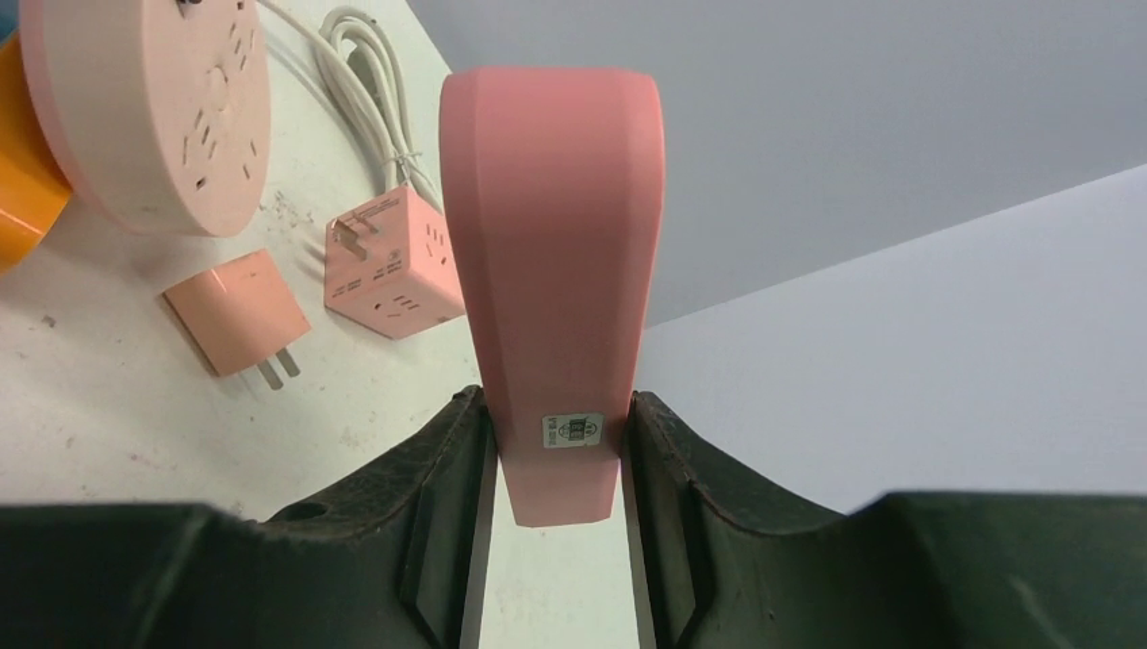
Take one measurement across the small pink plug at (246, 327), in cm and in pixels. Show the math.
Actual span ≈ 5.6 cm
Opposite edges: (212, 269), (281, 384)
Span in the image = sqrt((281 - 212)^2 + (384 - 269)^2) = 134 px
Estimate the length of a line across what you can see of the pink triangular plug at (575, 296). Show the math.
Actual span ≈ 2.8 cm
Opposite edges: (464, 296), (648, 296)
Span in the image = 648 - 464 = 184 px
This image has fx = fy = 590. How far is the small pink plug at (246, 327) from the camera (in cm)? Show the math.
Distance from the camera = focal length * actual span / span in the image = 590 * 5.6 / 134 = 24.7 cm
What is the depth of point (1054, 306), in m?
0.68
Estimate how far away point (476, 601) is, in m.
0.11
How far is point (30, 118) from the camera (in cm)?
16.4
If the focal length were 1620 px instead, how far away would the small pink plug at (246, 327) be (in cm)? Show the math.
Distance from the camera = focal length * actual span / span in the image = 1620 * 5.6 / 134 = 67.7 cm
